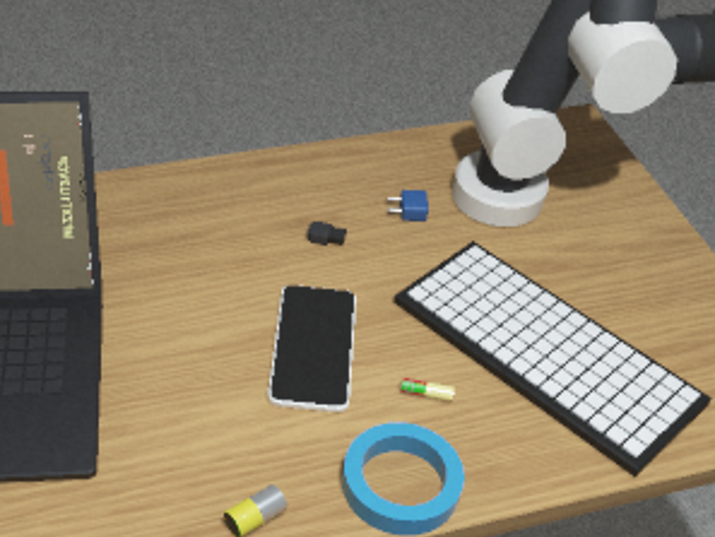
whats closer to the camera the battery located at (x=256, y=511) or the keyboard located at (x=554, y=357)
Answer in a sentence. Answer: I'd say the battery.
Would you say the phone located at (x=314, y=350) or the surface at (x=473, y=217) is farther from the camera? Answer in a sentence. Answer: The more distant is the surface at (x=473, y=217).
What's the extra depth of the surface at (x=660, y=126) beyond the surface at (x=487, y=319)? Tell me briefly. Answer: Estimated 1790 millimetres.
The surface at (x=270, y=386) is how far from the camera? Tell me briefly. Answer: Roughly 979 millimetres.
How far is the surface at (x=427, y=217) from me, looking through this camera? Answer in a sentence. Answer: I'd estimate 1198 millimetres.
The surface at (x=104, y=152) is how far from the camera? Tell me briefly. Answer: Estimated at 2544 millimetres.
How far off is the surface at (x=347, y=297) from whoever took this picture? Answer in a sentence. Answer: Its depth is about 1079 millimetres.
